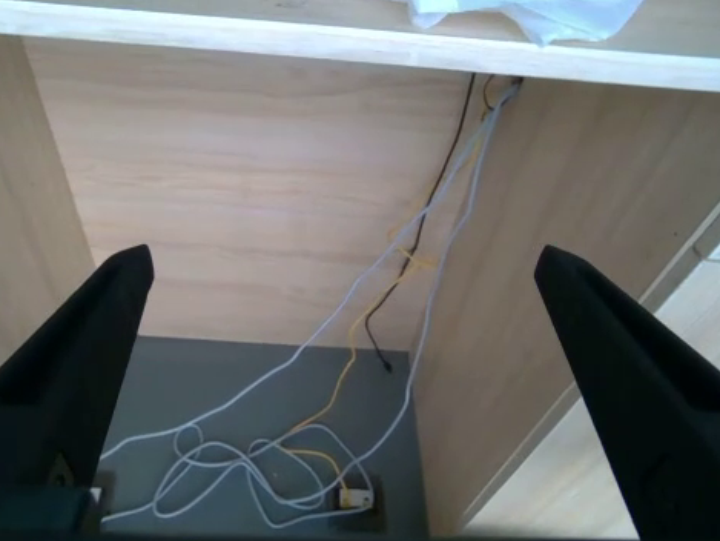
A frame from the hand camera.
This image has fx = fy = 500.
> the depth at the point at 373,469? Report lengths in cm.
Roughly 109.6 centimetres
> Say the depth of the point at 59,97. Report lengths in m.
Roughly 0.795 metres
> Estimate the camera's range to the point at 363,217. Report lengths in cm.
Roughly 100.5 centimetres
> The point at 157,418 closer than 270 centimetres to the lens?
Yes
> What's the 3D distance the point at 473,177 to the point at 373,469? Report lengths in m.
Roughly 0.649 metres
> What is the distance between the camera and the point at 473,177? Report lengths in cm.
Roughly 91.8 centimetres
